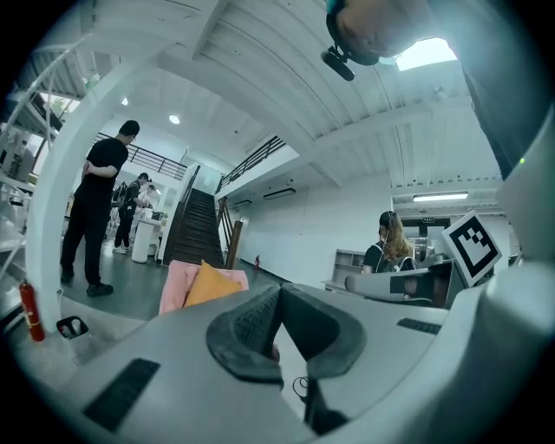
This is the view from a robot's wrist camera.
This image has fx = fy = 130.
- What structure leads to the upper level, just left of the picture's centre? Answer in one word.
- Stairs
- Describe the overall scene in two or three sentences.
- This is a wide, fisheye view of a bright indoor space with white walls, a high white ceiling and an upper level with railings. Several people are standing or sitting around the room, and one person leans in close at the top of the picture. Dark gripper jaws reach over a pale surface in the foreground.
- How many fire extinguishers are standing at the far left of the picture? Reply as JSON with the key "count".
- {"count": 1}
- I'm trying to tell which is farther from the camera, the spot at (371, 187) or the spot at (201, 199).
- the spot at (201, 199)
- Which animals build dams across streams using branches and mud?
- Beavers build dams across streams using branches and mud.
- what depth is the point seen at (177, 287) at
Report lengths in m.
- around 0.68 m
